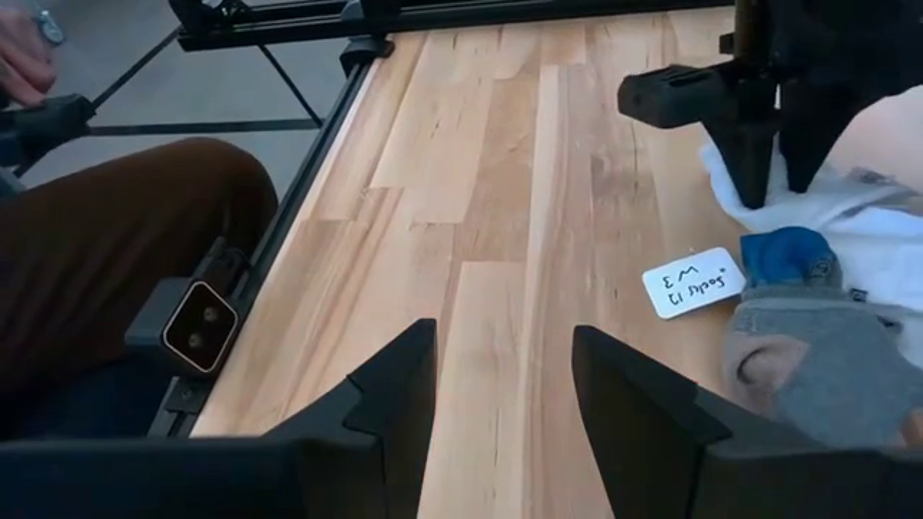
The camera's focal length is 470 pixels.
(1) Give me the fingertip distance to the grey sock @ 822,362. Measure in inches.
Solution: 6.6in
